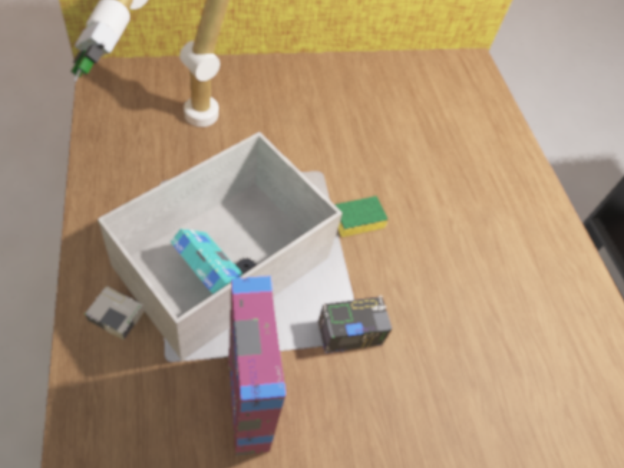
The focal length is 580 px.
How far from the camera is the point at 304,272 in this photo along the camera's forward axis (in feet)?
4.061

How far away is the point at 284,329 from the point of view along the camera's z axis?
1177 mm

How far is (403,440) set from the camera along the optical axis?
1093 mm

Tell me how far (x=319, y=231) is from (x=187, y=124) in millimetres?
533

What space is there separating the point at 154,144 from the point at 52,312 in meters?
0.849

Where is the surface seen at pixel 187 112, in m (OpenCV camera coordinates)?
(-0.310, -0.301, 1.425)

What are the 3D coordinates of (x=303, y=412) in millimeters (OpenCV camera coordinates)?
(-17, 327, 1094)

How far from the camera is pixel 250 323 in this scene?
84.7 cm

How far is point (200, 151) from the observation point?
1404 mm

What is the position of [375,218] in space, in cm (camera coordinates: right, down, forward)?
(14.0, -3.4, 131.2)

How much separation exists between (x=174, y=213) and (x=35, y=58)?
1.813 meters

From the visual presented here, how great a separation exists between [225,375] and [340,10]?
1007 millimetres

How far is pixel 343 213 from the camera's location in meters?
1.309

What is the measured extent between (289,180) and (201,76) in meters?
0.332

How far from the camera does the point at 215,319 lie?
3.548ft

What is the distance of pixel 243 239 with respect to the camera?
1.276m

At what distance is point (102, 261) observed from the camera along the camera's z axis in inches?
47.48

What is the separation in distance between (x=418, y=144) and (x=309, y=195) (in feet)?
1.466
